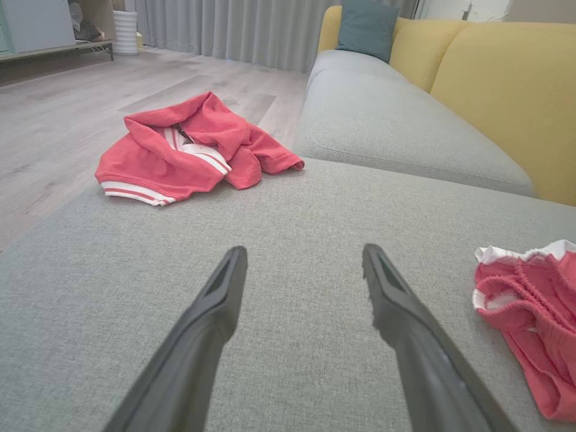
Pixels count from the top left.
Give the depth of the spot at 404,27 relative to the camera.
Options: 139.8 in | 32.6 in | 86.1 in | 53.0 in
86.1 in
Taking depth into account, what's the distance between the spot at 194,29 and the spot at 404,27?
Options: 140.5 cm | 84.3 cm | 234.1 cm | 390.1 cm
234.1 cm
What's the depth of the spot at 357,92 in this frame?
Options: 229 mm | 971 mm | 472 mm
971 mm
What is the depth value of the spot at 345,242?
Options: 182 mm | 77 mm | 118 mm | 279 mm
279 mm
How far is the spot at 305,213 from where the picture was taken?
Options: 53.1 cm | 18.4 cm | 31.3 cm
31.3 cm
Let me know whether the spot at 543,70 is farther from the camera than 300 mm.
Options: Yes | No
Yes
